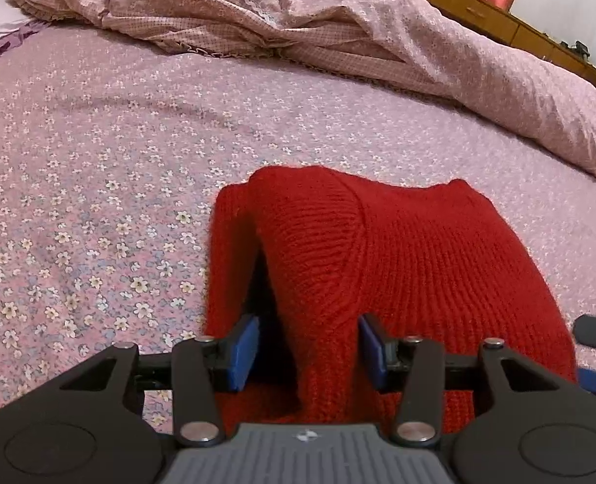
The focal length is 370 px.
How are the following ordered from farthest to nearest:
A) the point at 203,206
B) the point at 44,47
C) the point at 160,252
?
1. the point at 44,47
2. the point at 203,206
3. the point at 160,252

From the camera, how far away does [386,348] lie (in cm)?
10.8

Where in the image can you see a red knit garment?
(407, 263)

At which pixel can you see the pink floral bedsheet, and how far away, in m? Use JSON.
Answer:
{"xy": [64, 204], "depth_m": 0.244}

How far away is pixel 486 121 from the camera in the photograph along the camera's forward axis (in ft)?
2.130

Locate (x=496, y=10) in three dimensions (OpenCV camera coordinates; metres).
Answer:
(1.271, -1.498, 1.748)

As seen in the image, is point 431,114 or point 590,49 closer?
point 431,114

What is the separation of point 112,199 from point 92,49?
15.45 inches

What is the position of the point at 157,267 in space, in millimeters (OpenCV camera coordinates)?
(-94, 17, 233)

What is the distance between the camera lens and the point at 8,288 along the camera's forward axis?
18.1cm

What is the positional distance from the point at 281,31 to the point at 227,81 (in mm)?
132

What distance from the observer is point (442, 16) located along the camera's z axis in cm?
54.6

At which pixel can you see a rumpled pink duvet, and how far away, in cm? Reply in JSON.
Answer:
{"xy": [309, 13], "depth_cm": 49.6}

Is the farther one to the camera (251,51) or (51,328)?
(251,51)

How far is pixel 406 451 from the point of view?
0.054m

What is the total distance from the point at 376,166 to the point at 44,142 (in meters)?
0.360

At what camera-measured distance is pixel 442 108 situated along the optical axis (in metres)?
0.619

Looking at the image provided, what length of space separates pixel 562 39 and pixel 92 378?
3127 millimetres

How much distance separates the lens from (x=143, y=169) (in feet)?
0.974

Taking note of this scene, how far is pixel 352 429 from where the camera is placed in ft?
0.202
